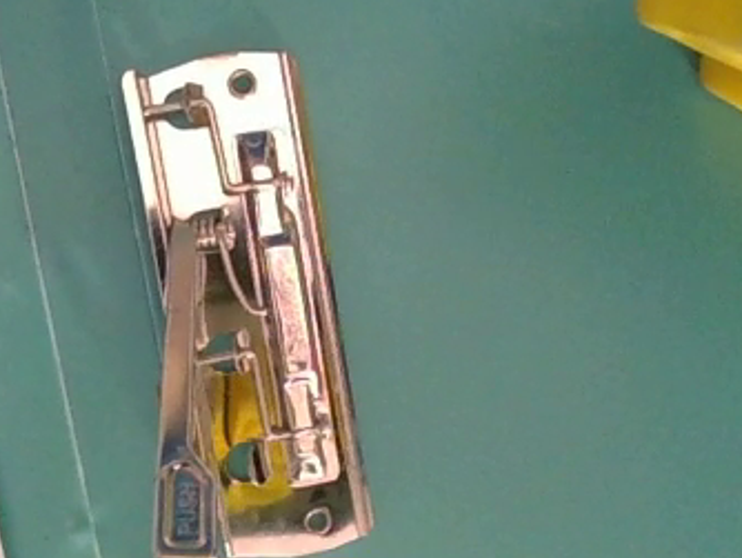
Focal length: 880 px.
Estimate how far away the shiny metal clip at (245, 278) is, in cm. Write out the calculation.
Real span: about 9.9 cm
Edges: (230, 54), (264, 557)
Span in pixels = sqrt((264 - 230)^2 + (557 - 54)^2) = 504 px
Depth = focal length * real span / span in pixels = 880 * 9.9 / 504 = 17.3 cm
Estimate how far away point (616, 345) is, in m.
0.179
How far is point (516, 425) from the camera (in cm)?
17.8
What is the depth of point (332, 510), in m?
0.175
